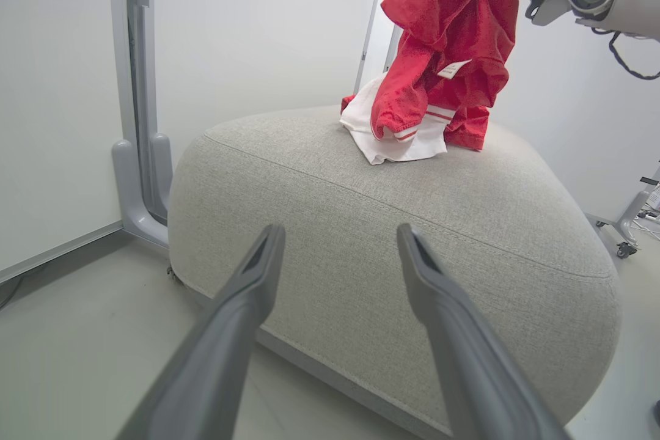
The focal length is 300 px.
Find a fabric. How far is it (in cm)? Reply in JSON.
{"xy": [274, 167], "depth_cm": 33.5}
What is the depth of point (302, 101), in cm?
107.5
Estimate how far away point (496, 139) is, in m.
0.595
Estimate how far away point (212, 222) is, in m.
0.366
